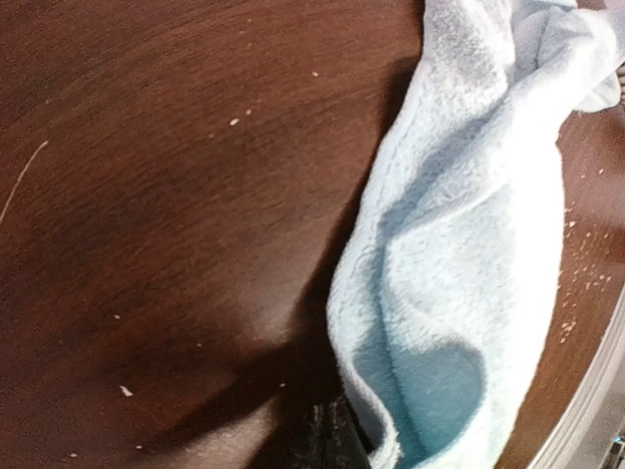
Prompt: what is distance of the point at x=443, y=216 to the camera
Answer in millimeters. Reply in plain English.
Response: About 115 millimetres.

Prompt: does the point at x=134, y=14 sit closer to the lens than the point at x=452, y=143 does
Response: yes

Prompt: What's the depth to the point at x=152, y=411 in millimeters? Reply in plain English.
Response: It's 87 millimetres away.

Prompt: What's the range from the camera to the point at x=61, y=421 in millimeters? Reply in plain English.
Response: I'd say 74 millimetres.

Prompt: Determine whether the point at x=571, y=244 is positioned farther from the camera than the point at x=278, y=167.
Response: yes

